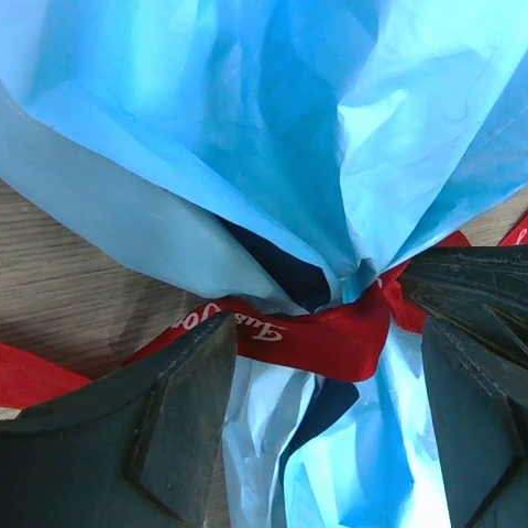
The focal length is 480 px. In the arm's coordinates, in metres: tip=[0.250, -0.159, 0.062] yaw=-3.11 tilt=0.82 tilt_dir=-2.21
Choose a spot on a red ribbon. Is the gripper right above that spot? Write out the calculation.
Red ribbon: pixel (320, 336)
Going straight down, the gripper lands at: (325, 323)
Offset right in the image ≈ -0.010 m
Offset up in the image ≈ 0.002 m
Image right, in the arm's axes = (cos(yaw), sin(yaw)) = (cos(-3.11), sin(-3.11)) = (-1.000, -0.032)
Image up, in the arm's axes = (-sin(yaw), cos(yaw)) = (0.032, -1.000)
Move = offset right × image right + offset up × image up = -0.010 × (-1.000, -0.032) + 0.002 × (0.032, -1.000) = (0.010, -0.002) m
New position = tip + move = (0.250, -0.159) + (0.010, -0.002) = (0.260, -0.161) m
Distance to move = √(0.010² + (-0.002)²) = 0.010 m
Lined up (within 0.02 m)? 0.010 < 0.02, so yes
